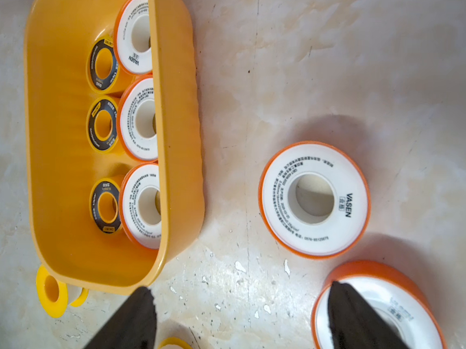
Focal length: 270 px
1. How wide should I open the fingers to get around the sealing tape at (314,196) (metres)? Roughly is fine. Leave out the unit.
0.07
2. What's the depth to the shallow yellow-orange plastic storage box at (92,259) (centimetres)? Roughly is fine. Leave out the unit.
25
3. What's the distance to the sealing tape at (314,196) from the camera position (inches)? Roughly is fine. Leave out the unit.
8
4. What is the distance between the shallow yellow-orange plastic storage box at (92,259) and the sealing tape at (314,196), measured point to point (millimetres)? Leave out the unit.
204
